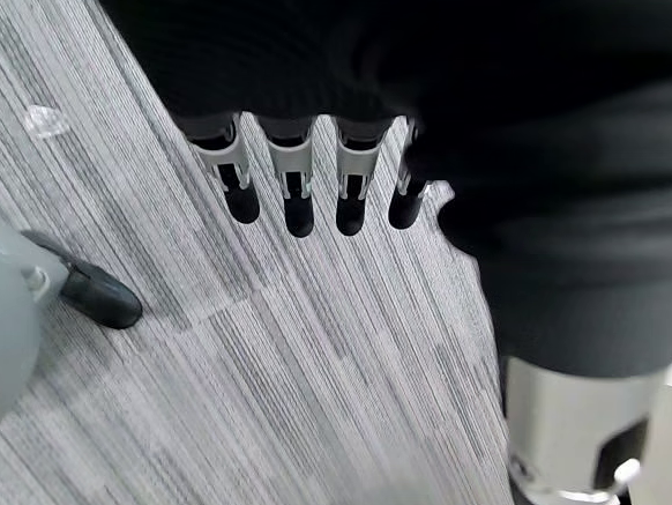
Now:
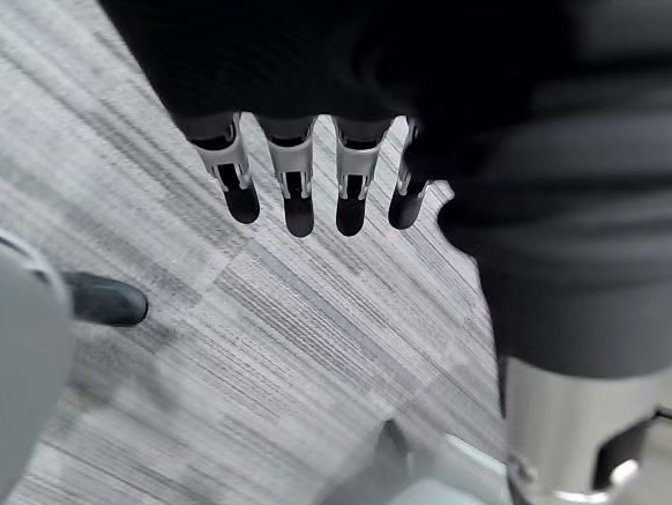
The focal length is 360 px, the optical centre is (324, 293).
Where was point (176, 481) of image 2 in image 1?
[85, 498]
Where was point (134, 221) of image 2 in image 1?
[163, 239]
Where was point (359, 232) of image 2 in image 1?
[356, 321]
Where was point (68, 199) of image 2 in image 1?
[116, 201]
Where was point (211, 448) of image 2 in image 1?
[135, 478]
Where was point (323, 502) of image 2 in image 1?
out of view
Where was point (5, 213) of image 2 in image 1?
[55, 190]
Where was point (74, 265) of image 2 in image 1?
[93, 257]
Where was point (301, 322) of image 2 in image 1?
[272, 384]
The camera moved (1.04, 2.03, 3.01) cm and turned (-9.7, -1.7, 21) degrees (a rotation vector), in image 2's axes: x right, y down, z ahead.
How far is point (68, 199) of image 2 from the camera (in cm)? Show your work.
In image 1: (116, 201)
Lens distortion: small
With the camera's turn undone = (116, 201) rotated by (9.7, 1.7, -21) degrees = (91, 219)
Parallax in x = 91 − 68 = 23 px
Pixels from centre = 91 − 324 = -233 px
Depth = (focal length × move right − pixels from centre × move ahead) / parallax = (360 × 1.04 − (-233) × 3.01) / 23 = (374.4 − (-701.33)) / 23 = 1075.73 / 23 = 46.8 cm
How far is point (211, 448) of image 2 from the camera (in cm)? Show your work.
In image 1: (135, 478)
Lens distortion: small
With the camera's turn undone = (135, 478) rotated by (9.7, 1.7, -21) degrees = (223, 453)
Parallax in x = 223 − 211 = 12 px
Pixels from centre = 223 − 324 = -101 px
Depth = (focal length × move right − pixels from centre × move ahead) / parallax = (360 × 1.04 − (-101) × 3.01) / 12 = (374.4 − (-304.01)) / 12 = 678.41 / 12 = 56.5 cm
